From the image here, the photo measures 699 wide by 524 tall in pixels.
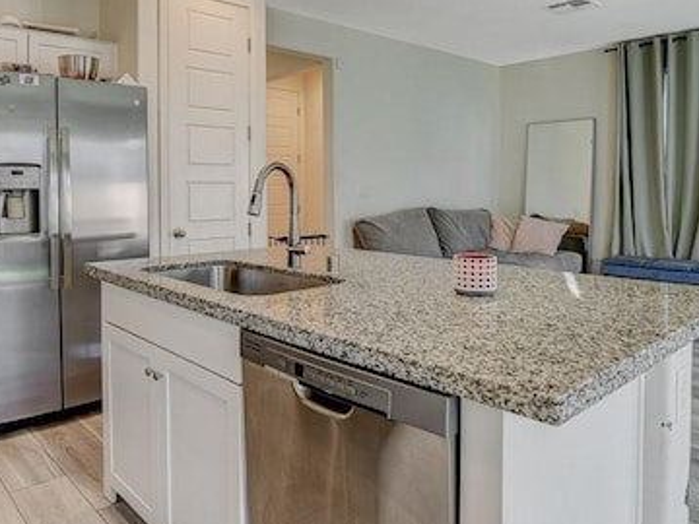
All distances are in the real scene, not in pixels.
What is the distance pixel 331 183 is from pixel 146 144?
2.30 m

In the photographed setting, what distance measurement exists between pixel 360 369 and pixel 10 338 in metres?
2.25

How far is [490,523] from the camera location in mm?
965

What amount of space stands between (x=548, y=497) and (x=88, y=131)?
258 centimetres

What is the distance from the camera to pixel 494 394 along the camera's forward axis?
88cm

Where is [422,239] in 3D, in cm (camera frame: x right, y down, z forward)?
(66, -23, 549)

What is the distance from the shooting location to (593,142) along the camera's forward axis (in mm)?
6271

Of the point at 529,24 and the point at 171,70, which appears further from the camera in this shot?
the point at 529,24

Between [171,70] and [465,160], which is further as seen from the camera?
[465,160]

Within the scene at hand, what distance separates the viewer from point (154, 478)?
1813mm

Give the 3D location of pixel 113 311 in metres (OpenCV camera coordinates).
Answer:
(-0.83, 0.17, 2.00)

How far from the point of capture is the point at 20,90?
252cm

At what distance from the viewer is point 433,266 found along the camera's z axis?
7.03 ft

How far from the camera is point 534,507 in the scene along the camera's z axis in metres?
1.02

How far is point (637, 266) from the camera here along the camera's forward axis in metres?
5.52

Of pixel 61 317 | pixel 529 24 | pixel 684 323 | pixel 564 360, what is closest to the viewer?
pixel 564 360

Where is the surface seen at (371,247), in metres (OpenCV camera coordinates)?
(0.18, -0.14, 5.06)

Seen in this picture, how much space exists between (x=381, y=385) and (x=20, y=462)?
2.10 metres

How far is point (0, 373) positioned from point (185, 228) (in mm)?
1225

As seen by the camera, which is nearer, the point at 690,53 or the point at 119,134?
the point at 119,134

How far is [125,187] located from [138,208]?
136 mm

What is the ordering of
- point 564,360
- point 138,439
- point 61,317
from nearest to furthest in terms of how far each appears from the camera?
1. point 564,360
2. point 138,439
3. point 61,317

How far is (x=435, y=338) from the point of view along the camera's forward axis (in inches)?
44.1
